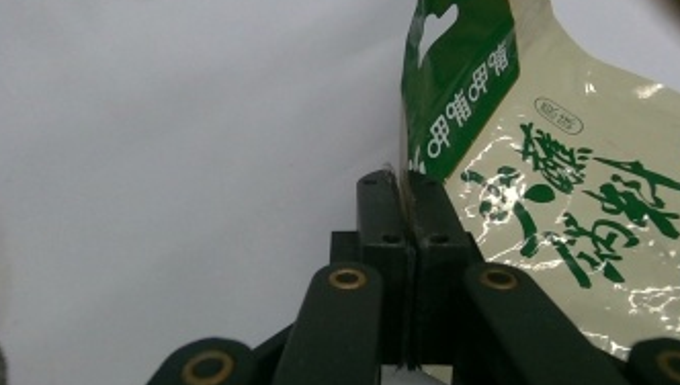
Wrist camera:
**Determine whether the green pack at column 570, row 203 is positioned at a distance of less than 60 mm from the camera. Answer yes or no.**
No

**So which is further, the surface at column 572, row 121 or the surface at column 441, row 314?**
surface at column 572, row 121

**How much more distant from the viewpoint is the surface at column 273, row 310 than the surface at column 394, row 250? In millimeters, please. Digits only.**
41

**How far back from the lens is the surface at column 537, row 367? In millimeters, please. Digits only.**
53

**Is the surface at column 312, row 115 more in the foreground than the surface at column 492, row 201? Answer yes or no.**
No

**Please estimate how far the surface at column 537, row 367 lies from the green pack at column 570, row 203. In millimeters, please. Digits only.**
79

